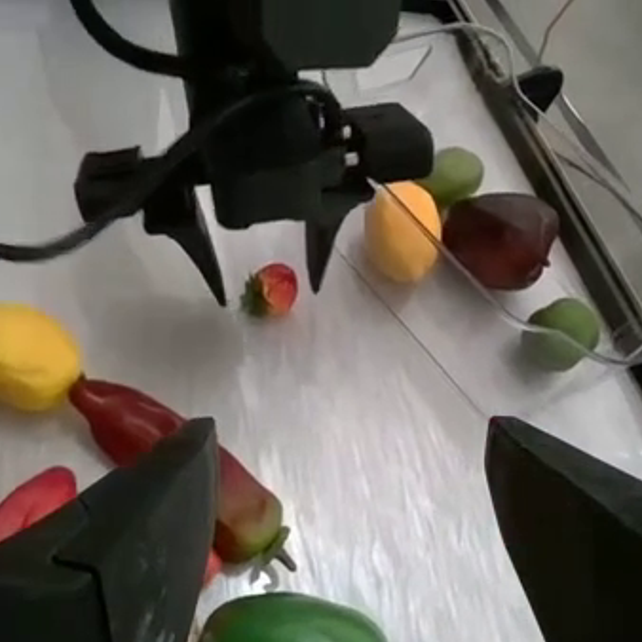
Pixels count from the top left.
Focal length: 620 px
To drag a selection box from the center of the red pepper at (130, 420) to the center of the strawberry at (270, 297) in top-origin pixel coordinates, would the y displacement be negative or positive?
negative
If a zoomed-in crop is centered on the red pepper at (130, 420) and I want it on the strawberry at (270, 297) instead, which way do I slide the crop, right or left?
right
If a banner gradually covered the image from the top down, which of the red pepper at (130, 420) or the strawberry at (270, 297) would be hidden first?
the strawberry
For 'the gripper does not have the red pepper at (130, 420) on its ___ side' to be accurate in the camera view, which word goes in the blank, left or right?
right
